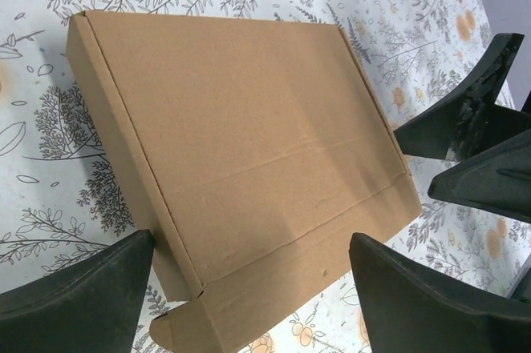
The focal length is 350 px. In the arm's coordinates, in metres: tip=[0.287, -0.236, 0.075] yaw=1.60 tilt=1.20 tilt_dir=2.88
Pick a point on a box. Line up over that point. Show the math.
Box: at (250, 146)
Going straight down, the gripper lands at: (241, 240)
Error right in the image ≈ 0.008 m
Error up in the image ≈ 0.049 m
Image right, in the arm's axes = (cos(yaw), sin(yaw)) = (cos(1.60), sin(1.60)) = (-0.029, 1.000)
Image up, in the arm's axes = (-sin(yaw), cos(yaw)) = (-1.000, -0.029)
Move = error right × image right + error up × image up = 0.008 × (-0.029, 1.000) + 0.049 × (-1.000, -0.029) = (-0.049, 0.007) m
Goal = tip + move = (0.287, -0.236) + (-0.049, 0.007) = (0.238, -0.229) m
Length of the move = √((-0.049)² + 0.007²) = 0.049 m
Lined up before moving (within 0.02 m)? 0.049 ≥ 0.02, so no
